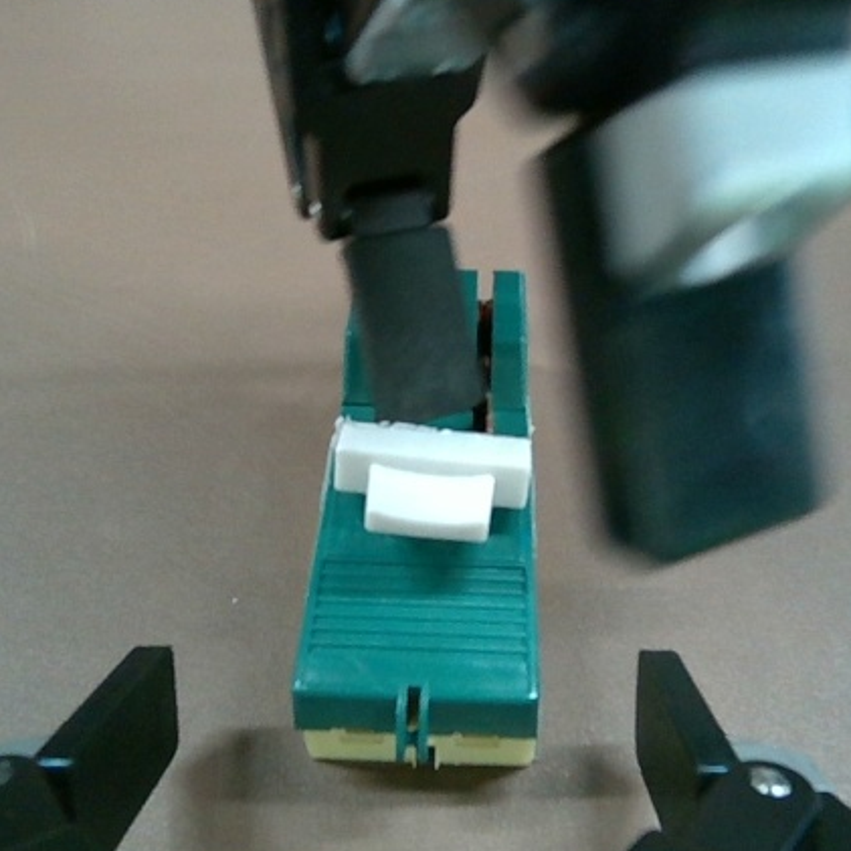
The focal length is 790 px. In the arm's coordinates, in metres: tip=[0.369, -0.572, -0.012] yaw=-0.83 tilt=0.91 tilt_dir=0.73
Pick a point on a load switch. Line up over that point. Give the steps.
Load switch: pixel (419, 593)
Spot straight below the gripper: (405, 695)
Error right in the image ≈ 0.004 m
Error up in the image ≈ 0.003 m
Image right, in the arm's axes = (cos(yaw), sin(yaw)) = (cos(-0.83), sin(-0.83)) = (0.675, -0.738)
Image up, in the arm's axes = (-sin(yaw), cos(yaw)) = (0.738, 0.675)
Move = error right × image right + error up × image up = 0.004 × (0.675, -0.738) + 0.003 × (0.738, 0.675) = (0.005, -0.001) m
New position = tip + move = (0.369, -0.572) + (0.005, -0.001) = (0.374, -0.573) m
Length of the move = √(0.005² + (-0.001)²) = 0.005 m
Already lined up (within 0.02 m)? 0.005 < 0.02, so yes
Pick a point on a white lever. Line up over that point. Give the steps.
White lever: pixel (429, 482)
Spot straight below the gripper: (405, 695)
Error right in the image ≈ 0.006 m
Error up in the image ≈ 0.017 m
Image right, in the arm's axes = (cos(yaw), sin(yaw)) = (cos(-0.83), sin(-0.83)) = (0.675, -0.738)
Image up, in the arm's axes = (-sin(yaw), cos(yaw)) = (0.738, 0.675)
Move = error right × image right + error up × image up = 0.006 × (0.675, -0.738) + 0.017 × (0.738, 0.675) = (0.017, 0.007) m
New position = tip + move = (0.369, -0.572) + (0.017, 0.007) = (0.386, -0.565) m
Length of the move = √(0.017² + 0.007²) = 0.018 m
Already lined up (within 0.02 m)? 0.018 < 0.02, so yes
